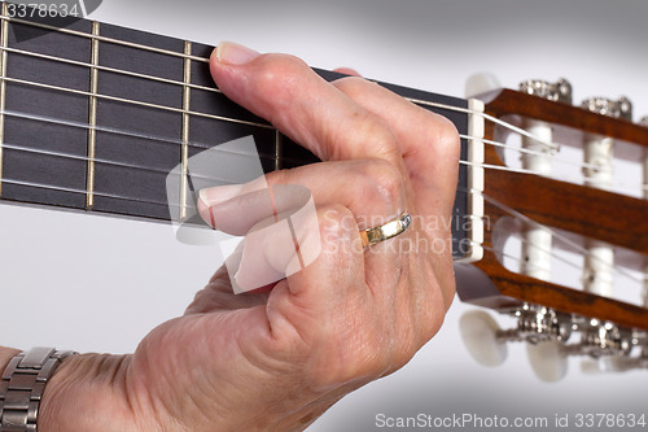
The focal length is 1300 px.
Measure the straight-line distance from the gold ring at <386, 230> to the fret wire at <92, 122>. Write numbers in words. Eight centimetres.
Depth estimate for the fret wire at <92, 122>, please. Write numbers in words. Thirty-five centimetres.
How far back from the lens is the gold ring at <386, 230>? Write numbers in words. Thirty-four centimetres.
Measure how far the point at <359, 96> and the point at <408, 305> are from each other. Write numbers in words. Six centimetres.
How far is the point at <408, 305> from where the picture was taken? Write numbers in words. Thirty-six centimetres.
